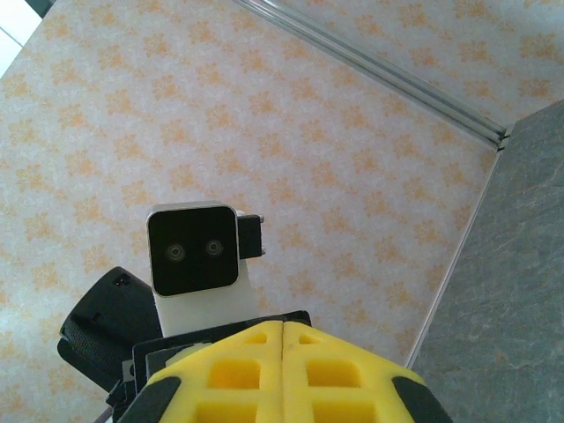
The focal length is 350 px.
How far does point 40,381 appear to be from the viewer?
618 millimetres

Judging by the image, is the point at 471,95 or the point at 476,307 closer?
the point at 476,307

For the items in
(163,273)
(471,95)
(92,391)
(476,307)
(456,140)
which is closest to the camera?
(163,273)

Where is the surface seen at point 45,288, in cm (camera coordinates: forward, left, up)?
(63.8, 44.9, -15.0)

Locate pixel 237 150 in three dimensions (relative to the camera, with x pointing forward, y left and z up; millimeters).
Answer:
(704, 98, 119)

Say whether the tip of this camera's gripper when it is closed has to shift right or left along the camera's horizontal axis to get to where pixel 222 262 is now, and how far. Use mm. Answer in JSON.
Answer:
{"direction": "left", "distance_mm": 31}

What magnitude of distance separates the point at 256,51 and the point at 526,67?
503mm

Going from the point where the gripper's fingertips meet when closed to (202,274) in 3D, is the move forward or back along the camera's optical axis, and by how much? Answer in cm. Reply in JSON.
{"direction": "forward", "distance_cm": 7.3}

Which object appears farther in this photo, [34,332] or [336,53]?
[336,53]

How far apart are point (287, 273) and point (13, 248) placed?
0.521 meters

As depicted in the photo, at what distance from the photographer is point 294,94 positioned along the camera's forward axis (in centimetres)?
72.9

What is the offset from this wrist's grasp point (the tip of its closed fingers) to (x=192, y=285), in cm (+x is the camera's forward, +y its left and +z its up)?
(7.2, 4.5, -0.1)

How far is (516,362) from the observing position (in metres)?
0.398

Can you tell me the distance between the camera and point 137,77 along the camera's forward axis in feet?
2.309

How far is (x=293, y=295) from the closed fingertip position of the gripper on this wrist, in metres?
0.601

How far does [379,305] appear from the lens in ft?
2.271

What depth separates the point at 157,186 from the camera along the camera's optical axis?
0.680 metres

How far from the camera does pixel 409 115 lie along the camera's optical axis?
74.6 cm

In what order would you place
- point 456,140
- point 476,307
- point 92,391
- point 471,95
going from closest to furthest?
point 476,307, point 92,391, point 471,95, point 456,140

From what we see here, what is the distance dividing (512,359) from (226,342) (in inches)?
18.12

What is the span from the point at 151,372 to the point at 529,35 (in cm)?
66.0

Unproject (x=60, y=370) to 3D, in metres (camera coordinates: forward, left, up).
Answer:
(0.626, 0.413, -0.297)

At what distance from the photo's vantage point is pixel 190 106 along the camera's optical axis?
0.706m

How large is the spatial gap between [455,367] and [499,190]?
31.5 cm

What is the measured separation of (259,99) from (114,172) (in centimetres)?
32.8

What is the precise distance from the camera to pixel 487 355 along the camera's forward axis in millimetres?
443
